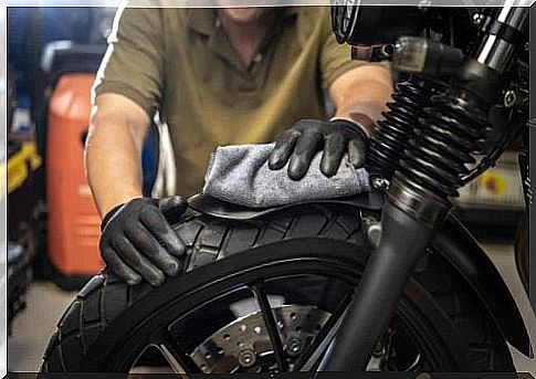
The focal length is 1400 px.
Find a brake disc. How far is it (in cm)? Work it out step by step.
Location: (256, 341)
Edge pixels: (195, 361), (329, 315)
Apparent span = √((329 − 195)² + (361 − 315)²) = 142 px
Real span ≈ 20.1 cm
Distance from the camera = focal length × real span / apparent span = 1400 × 20.1 / 142 = 198.2 cm
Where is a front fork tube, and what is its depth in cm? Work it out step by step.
Location: (378, 290)
Edge pixels: (340, 369), (411, 219)
Apparent span = √((411 − 340)² + (369 − 219)²) = 166 px
Real span ≈ 21.3 cm
Distance from the camera = focal length × real span / apparent span = 1400 × 21.3 / 166 = 179.6 cm
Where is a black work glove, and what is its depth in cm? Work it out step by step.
Location: (317, 141)
Edge pixels: (270, 155), (367, 138)
Apparent span = √((367 − 270)² + (155 − 138)²) = 98 px
Real span ≈ 13.8 cm
Distance from the camera = focal length × real span / apparent span = 1400 × 13.8 / 98 = 197.1 cm
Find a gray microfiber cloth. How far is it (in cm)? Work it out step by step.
Location: (274, 186)
Edge pixels: (206, 175), (369, 186)
Apparent span = √((369 − 206)² + (186 − 175)²) = 163 px
Real span ≈ 22.8 cm
Distance from the camera = focal length × real span / apparent span = 1400 × 22.8 / 163 = 195.8 cm
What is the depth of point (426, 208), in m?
1.797
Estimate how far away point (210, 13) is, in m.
2.000
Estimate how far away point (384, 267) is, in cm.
180.1
